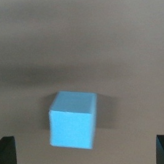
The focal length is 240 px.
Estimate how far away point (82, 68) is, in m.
0.37
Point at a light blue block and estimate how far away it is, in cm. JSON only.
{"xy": [73, 120], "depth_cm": 32.0}
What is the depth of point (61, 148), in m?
0.42
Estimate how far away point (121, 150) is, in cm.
41.4
